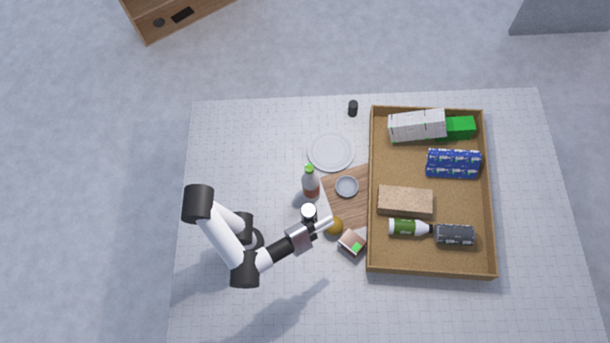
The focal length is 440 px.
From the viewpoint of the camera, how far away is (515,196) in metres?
1.524

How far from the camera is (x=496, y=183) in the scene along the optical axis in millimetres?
1547

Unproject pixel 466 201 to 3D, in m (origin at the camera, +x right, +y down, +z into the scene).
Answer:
(0.560, 0.105, 1.522)

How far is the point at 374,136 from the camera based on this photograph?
1646 mm

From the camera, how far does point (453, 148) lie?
5.278ft

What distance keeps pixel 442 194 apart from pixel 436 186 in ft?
0.114

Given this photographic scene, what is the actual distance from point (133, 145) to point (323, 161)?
1.397m

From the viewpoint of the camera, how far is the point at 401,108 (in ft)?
5.306

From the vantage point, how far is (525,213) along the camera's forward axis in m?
1.498

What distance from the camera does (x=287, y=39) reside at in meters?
2.784

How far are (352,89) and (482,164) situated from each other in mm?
1213

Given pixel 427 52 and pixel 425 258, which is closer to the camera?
pixel 425 258

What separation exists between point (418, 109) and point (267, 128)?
0.568 m

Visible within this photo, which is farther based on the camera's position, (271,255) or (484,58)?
(484,58)

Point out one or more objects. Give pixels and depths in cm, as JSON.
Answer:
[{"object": "block", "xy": [458, 129], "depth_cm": 155.1}, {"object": "bottle", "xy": [408, 227], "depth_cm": 144.2}, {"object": "can", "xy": [454, 234], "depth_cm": 141.2}, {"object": "box", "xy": [404, 201], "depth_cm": 147.6}]

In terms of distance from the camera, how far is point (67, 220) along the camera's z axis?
92.65 inches

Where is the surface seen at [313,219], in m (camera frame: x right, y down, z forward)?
(0.029, 0.155, 1.422)

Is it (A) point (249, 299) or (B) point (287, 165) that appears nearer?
(A) point (249, 299)
